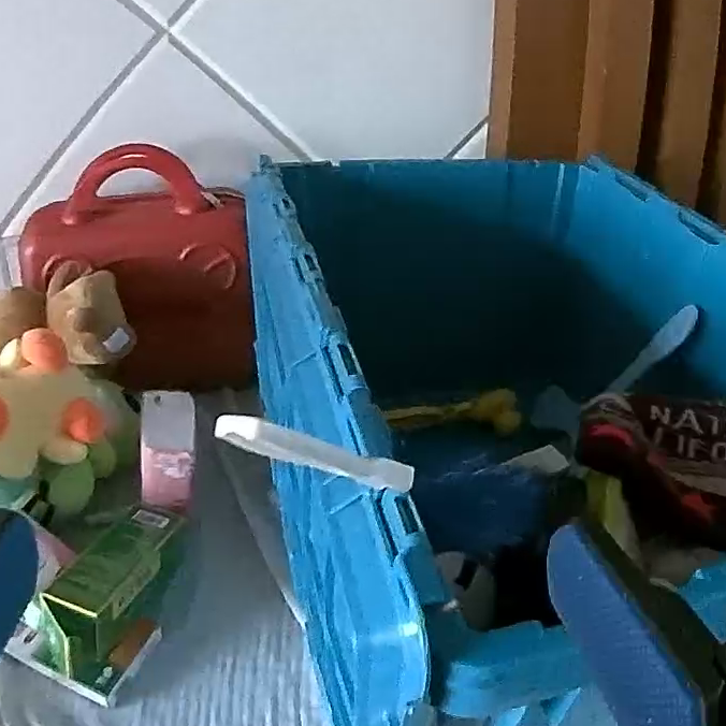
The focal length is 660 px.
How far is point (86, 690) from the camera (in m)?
0.439
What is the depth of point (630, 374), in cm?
56.8
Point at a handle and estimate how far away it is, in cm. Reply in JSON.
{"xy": [83, 193], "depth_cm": 72.0}
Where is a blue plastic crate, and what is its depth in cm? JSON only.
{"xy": [354, 552], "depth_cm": 25.0}
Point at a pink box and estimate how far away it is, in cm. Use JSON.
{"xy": [169, 447], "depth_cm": 55.7}
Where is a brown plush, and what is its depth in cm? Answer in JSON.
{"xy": [54, 310], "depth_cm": 64.3}
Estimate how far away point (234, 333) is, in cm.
78.0
